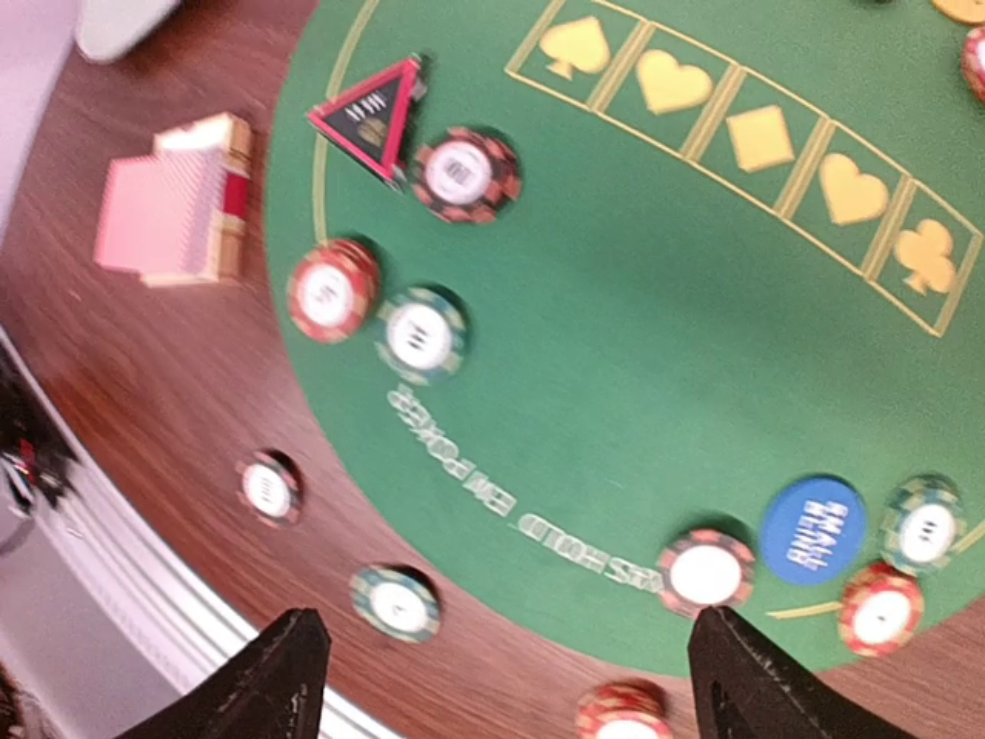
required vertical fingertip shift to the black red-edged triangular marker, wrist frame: 103 millimeters up.
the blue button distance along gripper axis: 79 millimeters.
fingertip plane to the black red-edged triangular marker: 184 millimeters.
